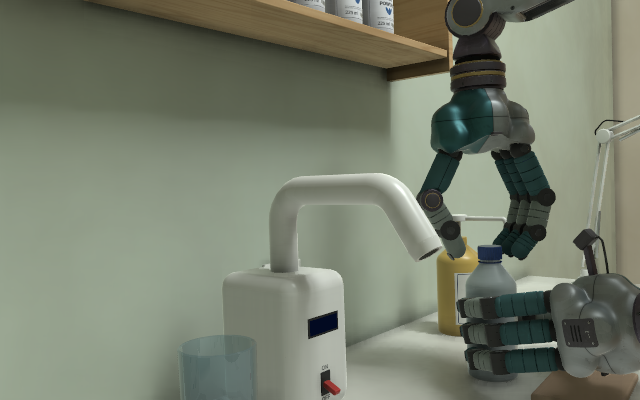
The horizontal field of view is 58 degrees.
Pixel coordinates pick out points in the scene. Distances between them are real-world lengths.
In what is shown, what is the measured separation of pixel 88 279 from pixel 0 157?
173 millimetres

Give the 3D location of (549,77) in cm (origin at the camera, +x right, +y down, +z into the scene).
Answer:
(76.4, -40.8, 193.8)

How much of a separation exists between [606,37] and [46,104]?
2.45 m

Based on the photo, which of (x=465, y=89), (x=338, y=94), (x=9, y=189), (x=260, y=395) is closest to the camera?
(x=9, y=189)

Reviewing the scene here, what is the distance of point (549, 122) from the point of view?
76.19 inches

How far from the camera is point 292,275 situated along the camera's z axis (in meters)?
0.69

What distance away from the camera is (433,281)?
1337 mm

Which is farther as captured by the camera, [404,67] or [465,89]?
[404,67]

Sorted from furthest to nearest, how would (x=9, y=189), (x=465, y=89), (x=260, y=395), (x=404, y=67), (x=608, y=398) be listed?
1. (x=404, y=67)
2. (x=465, y=89)
3. (x=608, y=398)
4. (x=260, y=395)
5. (x=9, y=189)

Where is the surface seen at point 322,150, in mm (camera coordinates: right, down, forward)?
(4, -88, 1037)

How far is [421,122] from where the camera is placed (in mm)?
1300

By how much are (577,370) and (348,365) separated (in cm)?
37.9

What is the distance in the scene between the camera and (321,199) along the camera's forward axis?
0.67m

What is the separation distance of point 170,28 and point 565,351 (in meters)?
0.66

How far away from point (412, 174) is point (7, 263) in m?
0.85

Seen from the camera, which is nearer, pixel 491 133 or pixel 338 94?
pixel 491 133

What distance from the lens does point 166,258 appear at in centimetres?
78.5

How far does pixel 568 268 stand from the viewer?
2075 mm

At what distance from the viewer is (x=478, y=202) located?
1.52 m

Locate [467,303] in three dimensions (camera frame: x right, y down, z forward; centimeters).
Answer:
(21.0, 14.7, 82.8)

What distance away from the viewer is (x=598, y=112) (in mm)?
2381

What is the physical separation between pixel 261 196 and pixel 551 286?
1021 mm
